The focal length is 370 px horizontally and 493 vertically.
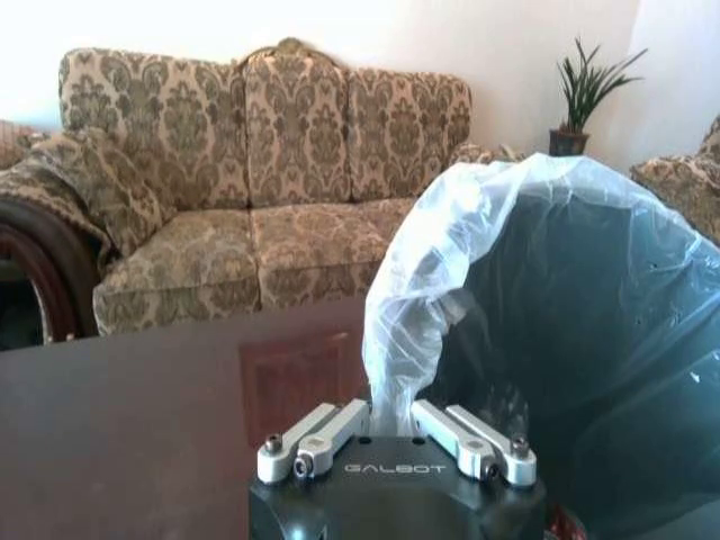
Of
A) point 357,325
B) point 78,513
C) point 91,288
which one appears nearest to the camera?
point 78,513

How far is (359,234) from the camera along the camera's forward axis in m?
1.562

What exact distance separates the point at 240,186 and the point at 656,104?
316.2cm

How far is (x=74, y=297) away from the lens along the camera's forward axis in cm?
120.0

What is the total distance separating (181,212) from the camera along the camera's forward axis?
168.3 centimetres

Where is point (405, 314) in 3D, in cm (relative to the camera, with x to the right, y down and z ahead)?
(2.4, 1.8, 20.9)

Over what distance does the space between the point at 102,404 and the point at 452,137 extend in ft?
6.224

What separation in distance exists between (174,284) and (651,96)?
3464mm

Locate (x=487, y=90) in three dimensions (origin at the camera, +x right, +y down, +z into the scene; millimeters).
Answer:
(845, -920, 2467)

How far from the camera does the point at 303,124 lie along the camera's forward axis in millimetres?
1839

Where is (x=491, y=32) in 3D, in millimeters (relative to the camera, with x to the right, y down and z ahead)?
(830, -1165, 2357)

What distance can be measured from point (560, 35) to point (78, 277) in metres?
2.950

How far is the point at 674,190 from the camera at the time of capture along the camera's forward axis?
1467 mm

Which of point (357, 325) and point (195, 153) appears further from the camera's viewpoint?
point (195, 153)

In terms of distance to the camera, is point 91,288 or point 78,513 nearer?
point 78,513

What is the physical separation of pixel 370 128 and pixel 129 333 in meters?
1.391

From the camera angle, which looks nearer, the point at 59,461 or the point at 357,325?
the point at 59,461

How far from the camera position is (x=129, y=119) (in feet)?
5.176

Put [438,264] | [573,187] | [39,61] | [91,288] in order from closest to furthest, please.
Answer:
1. [438,264]
2. [573,187]
3. [91,288]
4. [39,61]

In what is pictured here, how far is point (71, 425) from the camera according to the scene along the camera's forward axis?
0.663 meters

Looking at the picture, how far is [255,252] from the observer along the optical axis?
4.686ft

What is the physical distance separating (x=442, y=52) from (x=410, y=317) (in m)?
2.380

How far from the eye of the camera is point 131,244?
1308 millimetres
